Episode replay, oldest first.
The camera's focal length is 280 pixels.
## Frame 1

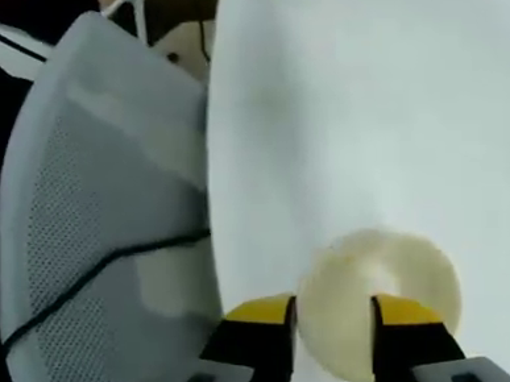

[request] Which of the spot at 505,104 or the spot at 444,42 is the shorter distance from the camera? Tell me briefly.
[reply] The spot at 505,104.
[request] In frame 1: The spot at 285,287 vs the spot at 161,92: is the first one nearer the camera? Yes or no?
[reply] yes
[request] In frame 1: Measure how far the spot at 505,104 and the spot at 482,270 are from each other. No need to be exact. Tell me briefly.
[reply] 19 centimeters or so.
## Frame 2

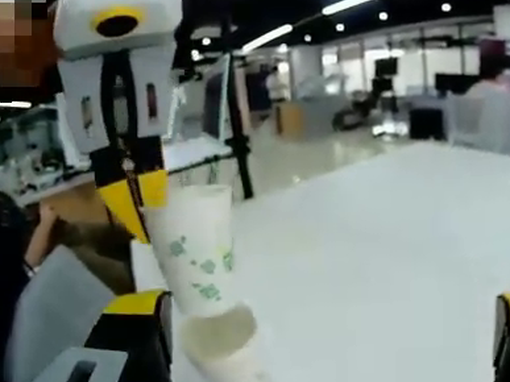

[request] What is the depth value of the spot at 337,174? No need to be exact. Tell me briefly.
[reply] Approximately 86 centimeters.
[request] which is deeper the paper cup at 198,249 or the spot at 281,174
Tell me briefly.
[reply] I'd go with the spot at 281,174.
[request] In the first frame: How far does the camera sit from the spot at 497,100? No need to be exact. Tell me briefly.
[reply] Roughly 20 centimeters from the viewpoint.
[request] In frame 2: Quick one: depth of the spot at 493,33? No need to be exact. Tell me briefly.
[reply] 309 centimeters or so.
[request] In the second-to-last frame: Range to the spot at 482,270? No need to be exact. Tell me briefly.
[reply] It's roughly 17 centimeters from the lens.
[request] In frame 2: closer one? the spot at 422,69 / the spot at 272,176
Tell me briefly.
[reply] The spot at 272,176 sits closer.
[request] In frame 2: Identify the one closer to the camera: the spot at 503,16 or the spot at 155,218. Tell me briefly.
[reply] The spot at 155,218 is closer.
